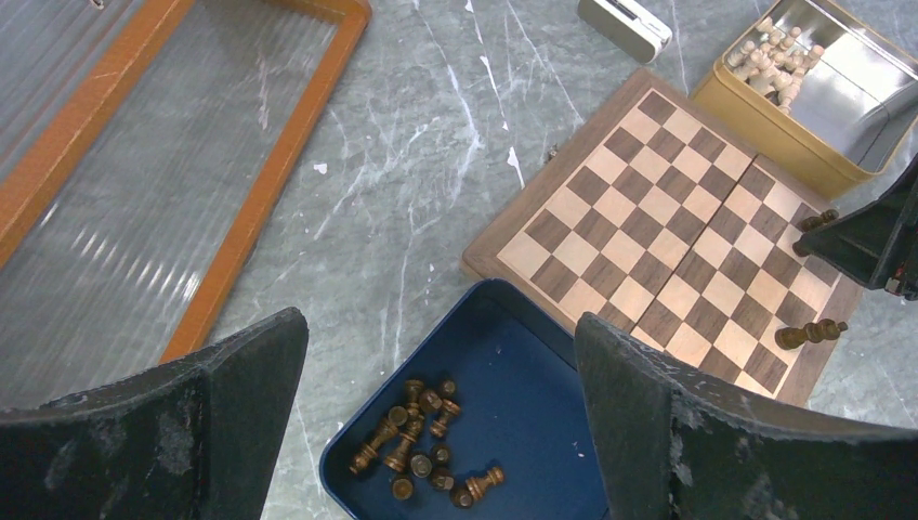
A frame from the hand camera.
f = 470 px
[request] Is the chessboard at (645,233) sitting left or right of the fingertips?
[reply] Right.
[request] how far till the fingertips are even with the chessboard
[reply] 20 cm.
